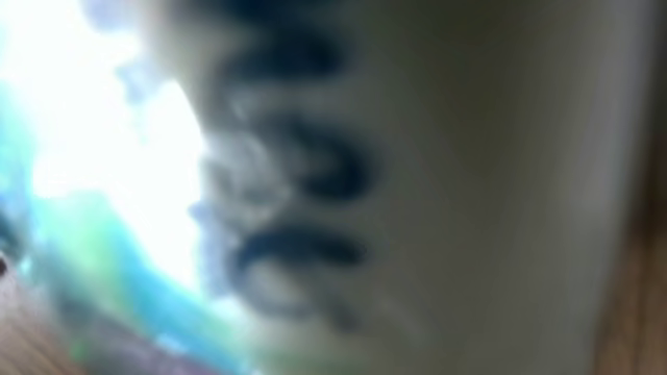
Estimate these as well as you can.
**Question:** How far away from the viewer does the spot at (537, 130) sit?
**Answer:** 9.2 cm

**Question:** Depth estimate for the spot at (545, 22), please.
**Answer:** 7.9 cm

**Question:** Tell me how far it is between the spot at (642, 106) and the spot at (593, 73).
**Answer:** 1.9 cm

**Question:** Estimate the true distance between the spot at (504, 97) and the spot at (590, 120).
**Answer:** 2.6 cm

